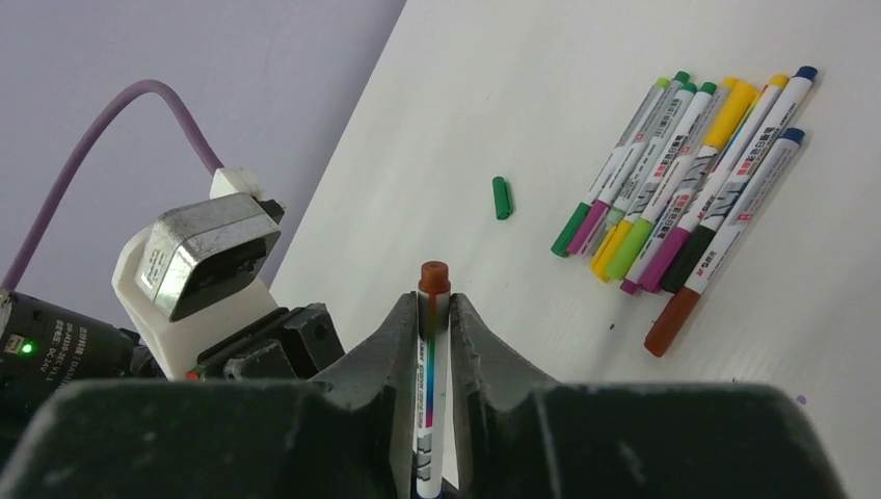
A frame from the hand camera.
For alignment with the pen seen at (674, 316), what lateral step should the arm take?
right: 13.3 centimetres
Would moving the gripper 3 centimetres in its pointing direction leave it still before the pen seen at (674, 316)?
yes
